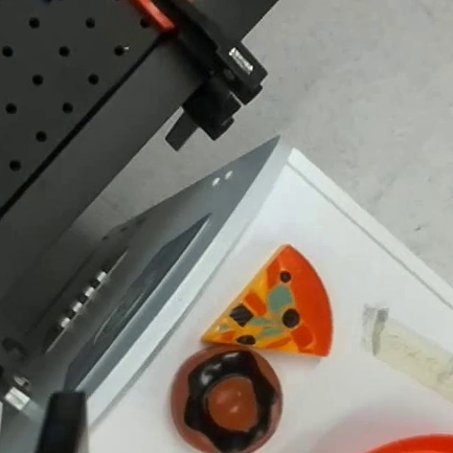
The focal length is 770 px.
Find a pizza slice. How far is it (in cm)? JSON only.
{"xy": [275, 317], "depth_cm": 40.8}
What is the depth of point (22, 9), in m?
0.481
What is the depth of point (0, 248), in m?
0.499
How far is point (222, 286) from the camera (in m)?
0.413
